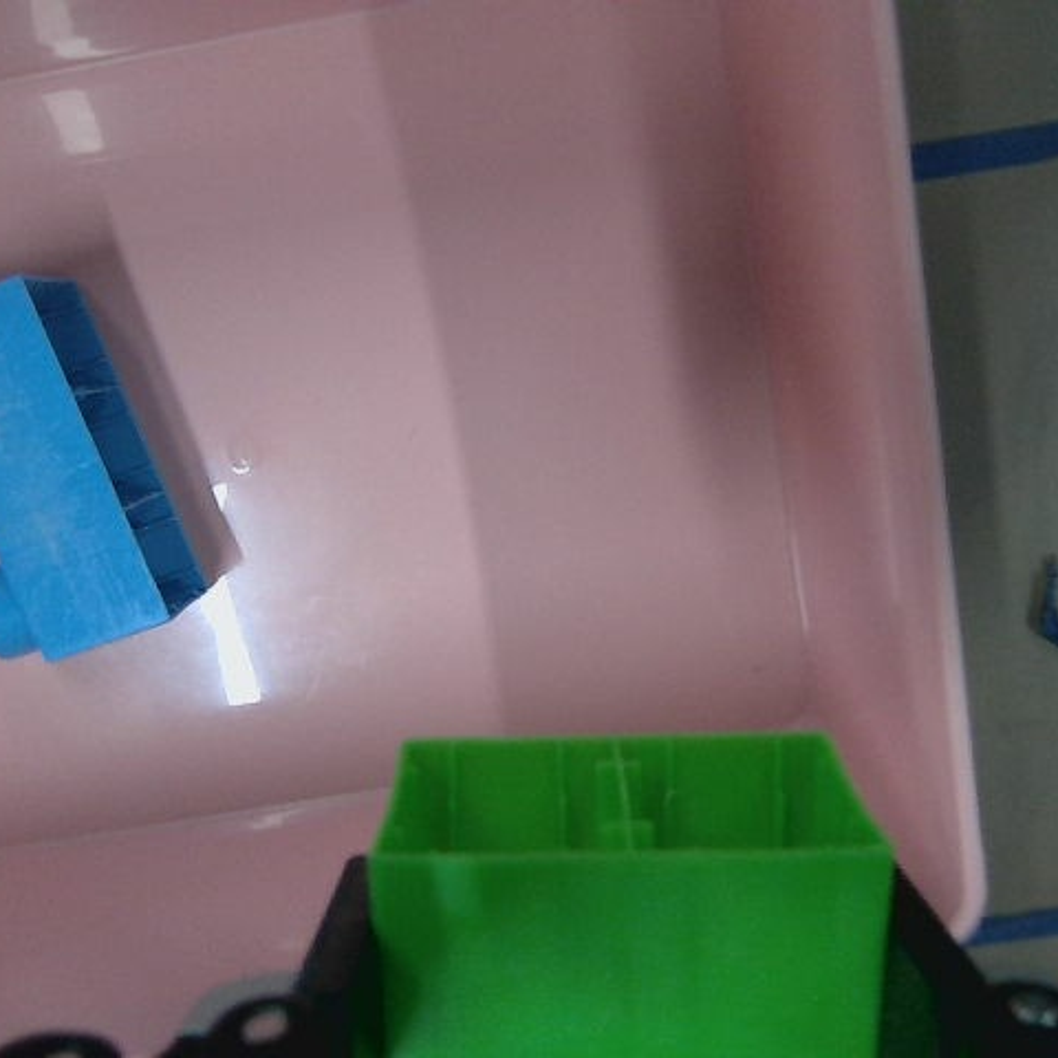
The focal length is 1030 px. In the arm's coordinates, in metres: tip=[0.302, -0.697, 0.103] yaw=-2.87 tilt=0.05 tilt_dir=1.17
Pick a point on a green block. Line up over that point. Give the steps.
Green block: pixel (611, 898)
Going straight down, the gripper lands at: (615, 898)
Error right in the picture ~ -0.001 m
Error up in the picture ~ 0.018 m
Picture right, in the arm's axes = (cos(yaw), sin(yaw)) = (cos(-2.87), sin(-2.87)) = (-0.963, -0.268)
Picture up, in the arm's axes = (-sin(yaw), cos(yaw)) = (0.268, -0.963)
Move = error right * picture right + error up * picture up = -0.001 * (-0.963, -0.268) + 0.018 * (0.268, -0.963) = (0.006, -0.017) m
Goal = tip + move = (0.302, -0.697) + (0.006, -0.017) = (0.308, -0.714) m
Distance to move = sqrt(0.006**2 + (-0.017)**2) = 0.018 m
Lined up before the move (within 0.02 m)? 0.018 < 0.02, so yes
